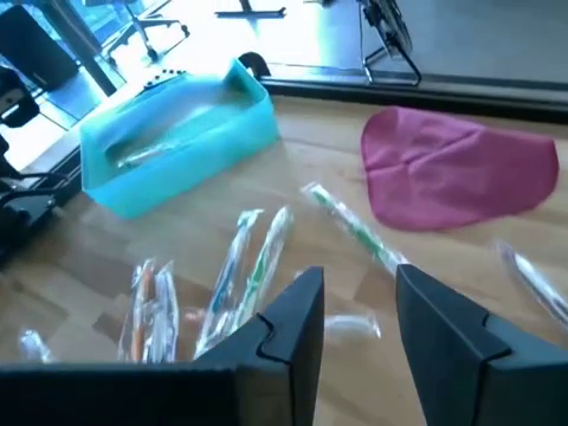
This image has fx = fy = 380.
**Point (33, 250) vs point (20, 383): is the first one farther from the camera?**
Yes

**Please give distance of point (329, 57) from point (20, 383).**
2.481 m or so.

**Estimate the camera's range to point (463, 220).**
Point (463, 220) sits about 0.353 m away.

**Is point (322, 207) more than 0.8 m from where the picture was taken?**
No

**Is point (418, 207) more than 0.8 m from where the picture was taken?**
No

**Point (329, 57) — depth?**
Somewhere near 2.304 m.

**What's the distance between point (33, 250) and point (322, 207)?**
Roughly 0.400 m.

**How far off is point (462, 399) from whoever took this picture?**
Point (462, 399) sits about 0.062 m away.

